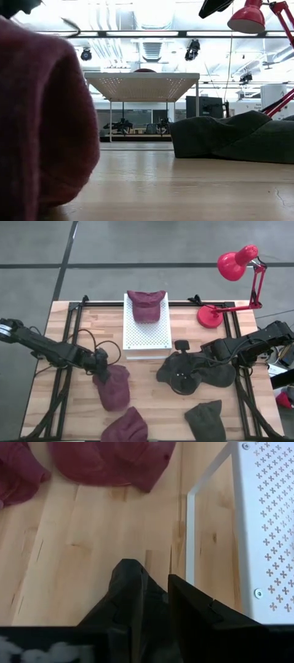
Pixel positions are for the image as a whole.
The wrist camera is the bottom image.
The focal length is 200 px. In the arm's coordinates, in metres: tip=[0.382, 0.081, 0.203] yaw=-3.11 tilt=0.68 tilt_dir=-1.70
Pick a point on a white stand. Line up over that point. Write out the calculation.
White stand: pixel (277, 521)
Going straight down, the gripper lands at: (130, 604)
Gap right in the picture ≈ 0.145 m
Gap up in the picture ≈ 0.077 m
Picture right, in the arm's axes = (cos(yaw), sin(yaw)) = (cos(-3.11), sin(-3.11)) = (-1.000, -0.032)
Picture up, in the arm's axes = (-sin(yaw), cos(yaw)) = (0.032, -1.000)
Move = gap right × picture right + gap up × picture up = 0.145 × (-1.000, -0.032) + 0.077 × (0.032, -1.000) = (-0.143, -0.082) m
Target = tip + move = (0.382, 0.081) + (-0.143, -0.082) = (0.239, -0.001) m
Length of the move = √((-0.143)² + (-0.082)²) = 0.165 m
Lined up already (within 0.02 m)? 0.165 ≥ 0.02, so no
